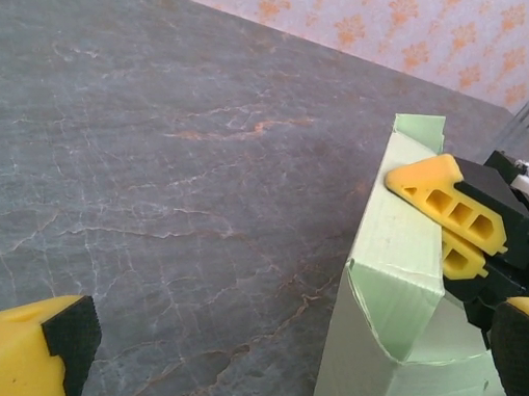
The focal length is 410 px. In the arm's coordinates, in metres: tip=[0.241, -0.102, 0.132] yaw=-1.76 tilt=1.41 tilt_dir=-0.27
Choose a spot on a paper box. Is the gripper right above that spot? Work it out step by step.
Paper box: pixel (403, 351)
Going straight down, the gripper lands: below the image
Offset right in the image ≈ 0.068 m
Offset up in the image ≈ 0.030 m
Image right, in the arm's axes = (cos(yaw), sin(yaw)) = (cos(-1.76), sin(-1.76)) = (-0.188, -0.982)
Image up, in the arm's axes = (-sin(yaw), cos(yaw)) = (0.982, -0.188)
Move = offset right * image right + offset up * image up = 0.068 * (-0.188, -0.982) + 0.030 * (0.982, -0.188) = (0.017, -0.072) m
Target = tip + move = (0.241, -0.102) + (0.017, -0.072) = (0.258, -0.174) m
Length of the move = sqrt(0.017^2 + (-0.072)^2) = 0.074 m
Lined up (within 0.02 m)? 0.074 >= 0.02, so no
